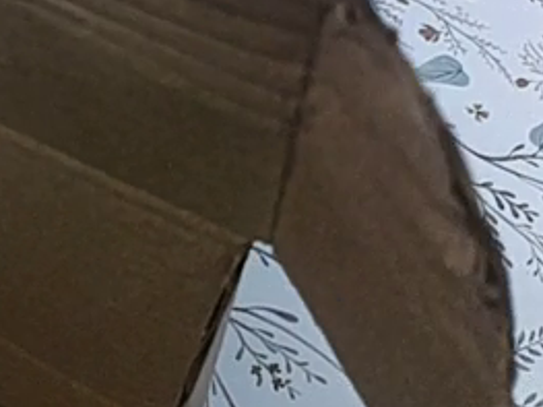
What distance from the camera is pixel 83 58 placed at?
0.071m

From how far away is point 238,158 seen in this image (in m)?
0.075

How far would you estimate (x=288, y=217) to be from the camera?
78mm

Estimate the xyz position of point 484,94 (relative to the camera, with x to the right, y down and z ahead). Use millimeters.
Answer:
(102, -50, 322)

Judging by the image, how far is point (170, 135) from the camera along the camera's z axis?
7.6 cm

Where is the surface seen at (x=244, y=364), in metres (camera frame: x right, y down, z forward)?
(-0.008, 0.054, 0.233)

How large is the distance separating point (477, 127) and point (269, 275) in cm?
12.6

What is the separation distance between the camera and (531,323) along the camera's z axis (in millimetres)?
264

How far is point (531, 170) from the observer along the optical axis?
0.997ft

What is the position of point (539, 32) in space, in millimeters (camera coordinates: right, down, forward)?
(148, -88, 357)

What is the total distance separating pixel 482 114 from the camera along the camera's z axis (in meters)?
0.315

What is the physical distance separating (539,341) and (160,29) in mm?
240

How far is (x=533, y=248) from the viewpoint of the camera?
282mm

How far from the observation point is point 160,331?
0.118 metres

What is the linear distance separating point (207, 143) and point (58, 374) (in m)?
0.102
